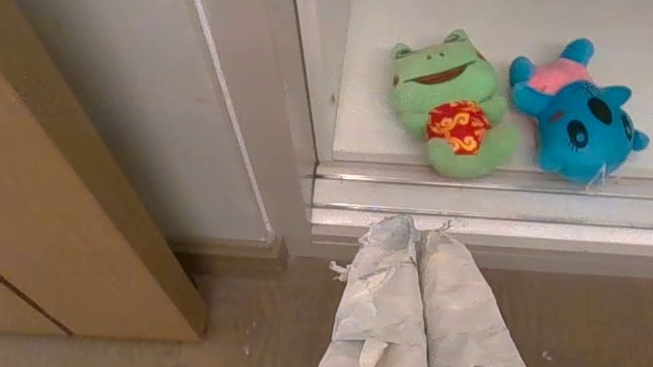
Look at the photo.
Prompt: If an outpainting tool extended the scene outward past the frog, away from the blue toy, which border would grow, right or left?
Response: left

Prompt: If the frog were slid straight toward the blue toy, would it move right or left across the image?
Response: right

